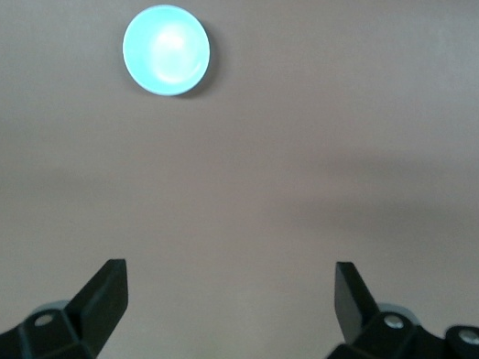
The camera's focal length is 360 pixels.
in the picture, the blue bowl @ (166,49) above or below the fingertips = above
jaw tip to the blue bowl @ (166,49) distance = 42.8 centimetres
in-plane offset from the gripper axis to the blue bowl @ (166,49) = left: 12.1 centimetres; up: 15.1 centimetres
